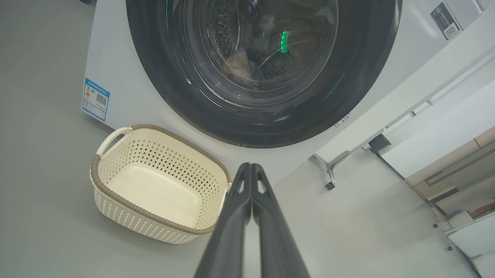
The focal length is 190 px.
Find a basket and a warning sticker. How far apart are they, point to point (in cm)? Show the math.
Basket: pixel (160, 180), depth ≈ 49.5 cm
Warning sticker: pixel (97, 95), depth ≈ 45.1 cm
Difference across the image ≈ 25.6 cm
Depth difference = 49.5 - 45.1 = 4.4 cm
Total distance = √(difference across the image² + depth difference²) = √(25.6² + 4.4²) = 26.0 cm
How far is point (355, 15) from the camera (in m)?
0.31
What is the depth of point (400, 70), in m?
0.36
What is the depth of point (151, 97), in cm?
43.6
